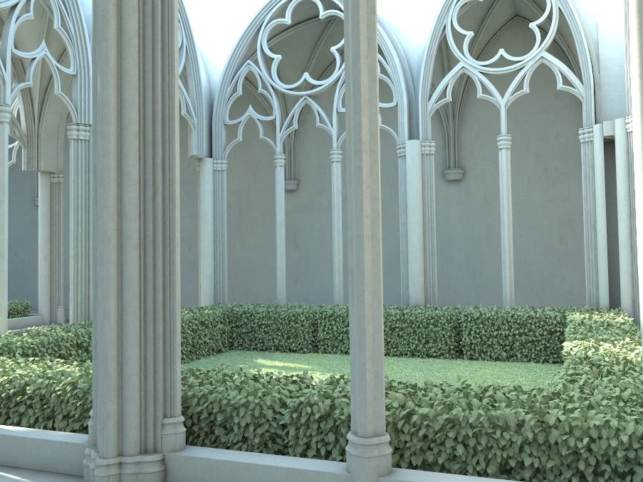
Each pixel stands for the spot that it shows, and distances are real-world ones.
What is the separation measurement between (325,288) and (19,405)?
40.7ft

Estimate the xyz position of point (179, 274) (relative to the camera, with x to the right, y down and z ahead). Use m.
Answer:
(-0.96, 0.22, 4.25)

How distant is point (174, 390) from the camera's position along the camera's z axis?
165 inches

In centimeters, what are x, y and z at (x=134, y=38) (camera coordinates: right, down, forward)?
(-124, -134, 418)

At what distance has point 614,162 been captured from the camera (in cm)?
1103

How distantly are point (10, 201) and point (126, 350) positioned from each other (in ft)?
66.2

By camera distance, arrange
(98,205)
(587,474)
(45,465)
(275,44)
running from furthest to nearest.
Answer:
(275,44) > (45,465) > (98,205) > (587,474)

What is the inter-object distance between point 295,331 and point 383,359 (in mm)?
8506

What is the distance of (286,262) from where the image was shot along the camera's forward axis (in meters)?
17.8

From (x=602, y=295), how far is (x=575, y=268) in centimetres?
450

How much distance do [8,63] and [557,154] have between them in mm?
11913

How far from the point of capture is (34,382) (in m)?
5.23

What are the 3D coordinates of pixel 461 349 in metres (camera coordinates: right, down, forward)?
(2.48, 1.93, 11.22)

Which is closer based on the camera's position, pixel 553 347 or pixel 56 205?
pixel 553 347

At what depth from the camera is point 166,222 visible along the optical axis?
4217mm

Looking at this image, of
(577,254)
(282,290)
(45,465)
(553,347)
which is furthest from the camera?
(577,254)

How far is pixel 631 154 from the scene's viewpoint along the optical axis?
33.6ft

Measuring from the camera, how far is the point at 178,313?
423cm

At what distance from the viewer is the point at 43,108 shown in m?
15.1

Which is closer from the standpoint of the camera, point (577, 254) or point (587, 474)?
point (587, 474)

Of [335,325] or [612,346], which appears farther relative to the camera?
[335,325]

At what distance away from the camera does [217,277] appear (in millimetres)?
13747

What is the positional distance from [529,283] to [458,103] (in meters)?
4.79
